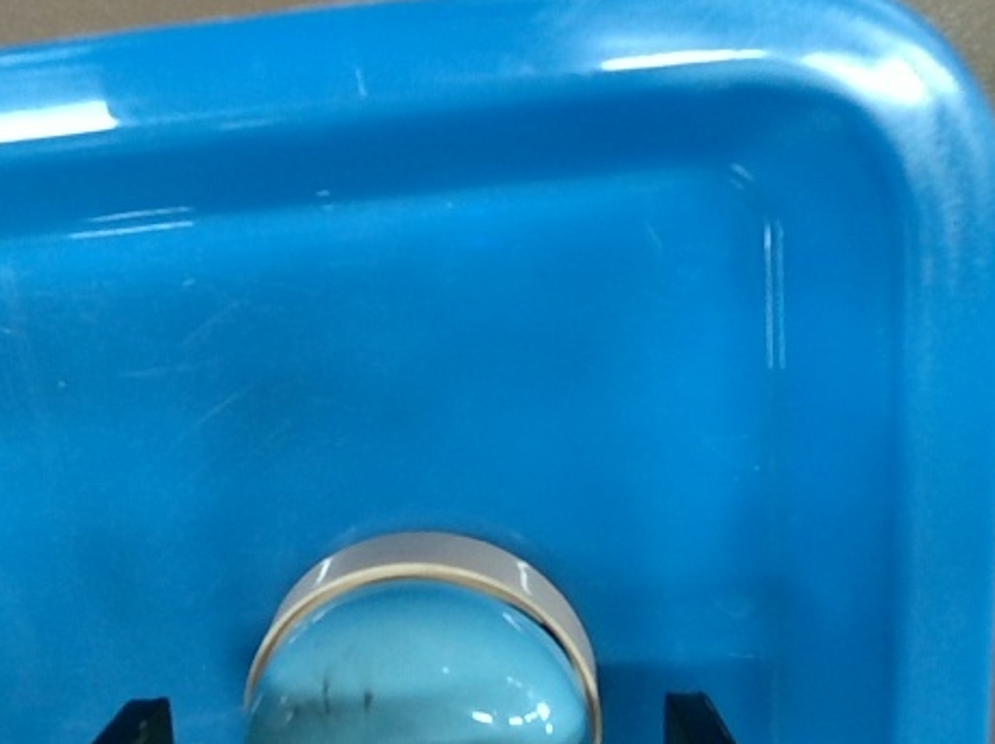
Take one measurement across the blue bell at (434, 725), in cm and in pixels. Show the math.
Actual size: about 5.8 cm
Edge pixels: (244, 725), (601, 725)
Apparent size = 601 - 244 = 357 px
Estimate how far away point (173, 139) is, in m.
0.111
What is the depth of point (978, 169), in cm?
10.6
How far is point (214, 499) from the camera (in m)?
0.154
